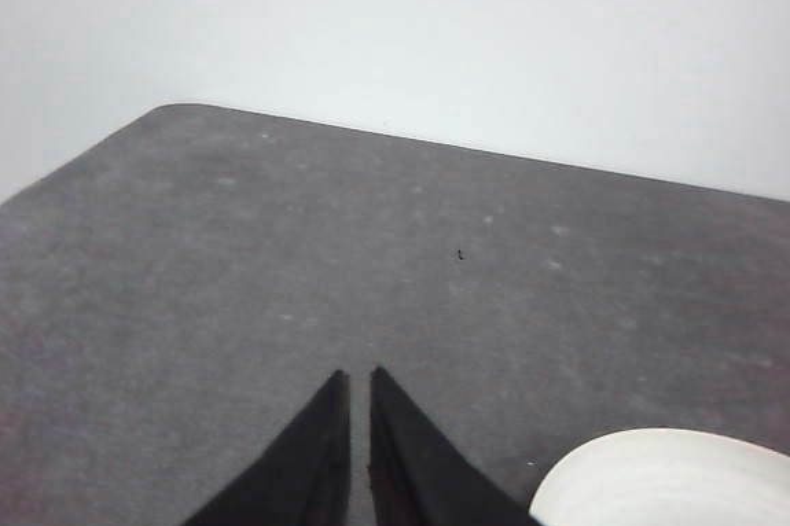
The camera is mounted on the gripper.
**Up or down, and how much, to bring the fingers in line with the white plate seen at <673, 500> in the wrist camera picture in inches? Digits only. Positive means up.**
-5.8

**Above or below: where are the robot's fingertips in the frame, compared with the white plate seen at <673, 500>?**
above

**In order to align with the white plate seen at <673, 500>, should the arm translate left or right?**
right

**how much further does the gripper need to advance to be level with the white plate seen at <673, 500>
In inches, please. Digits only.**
5.0

